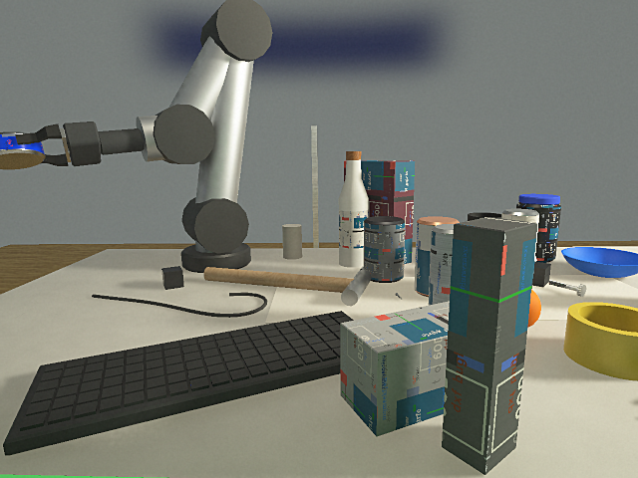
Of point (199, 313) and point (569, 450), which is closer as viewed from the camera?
point (569, 450)

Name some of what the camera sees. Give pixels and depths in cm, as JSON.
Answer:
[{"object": "bowl", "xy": [602, 258], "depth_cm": 81.0}, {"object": "box", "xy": [486, 338], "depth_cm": 27.8}, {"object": "can", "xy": [384, 248], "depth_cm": 71.2}]

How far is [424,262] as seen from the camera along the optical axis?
646 mm

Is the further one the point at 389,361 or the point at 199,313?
the point at 199,313

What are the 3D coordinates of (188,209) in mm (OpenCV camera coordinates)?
(-268, -61, 845)

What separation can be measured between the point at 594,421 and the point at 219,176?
685mm

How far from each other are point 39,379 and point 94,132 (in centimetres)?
43.0

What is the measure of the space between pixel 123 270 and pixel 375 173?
552 millimetres

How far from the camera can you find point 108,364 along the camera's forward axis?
425mm

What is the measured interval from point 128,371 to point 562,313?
0.567m

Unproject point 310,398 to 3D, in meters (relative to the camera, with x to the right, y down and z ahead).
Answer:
(-0.008, 0.153, 0.391)

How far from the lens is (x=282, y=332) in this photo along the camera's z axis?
49.6 cm

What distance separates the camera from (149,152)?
748mm

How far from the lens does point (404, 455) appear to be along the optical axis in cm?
31.6

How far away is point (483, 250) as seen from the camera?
27.1 cm

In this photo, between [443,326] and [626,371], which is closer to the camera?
[443,326]

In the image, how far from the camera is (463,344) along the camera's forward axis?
0.294 metres

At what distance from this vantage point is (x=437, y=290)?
0.523m
